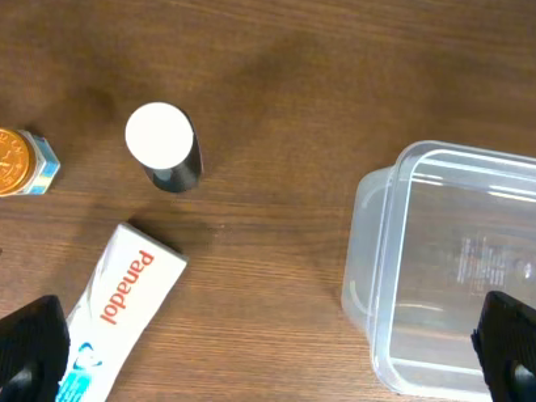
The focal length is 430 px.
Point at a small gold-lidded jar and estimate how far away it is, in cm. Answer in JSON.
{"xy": [5, 163], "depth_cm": 24.0}
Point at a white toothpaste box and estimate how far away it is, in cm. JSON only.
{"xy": [118, 310], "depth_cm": 26.1}
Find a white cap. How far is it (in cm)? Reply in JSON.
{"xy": [161, 148], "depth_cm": 19.7}
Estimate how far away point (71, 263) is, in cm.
28.9
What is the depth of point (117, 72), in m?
0.303
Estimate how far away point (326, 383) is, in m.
0.308
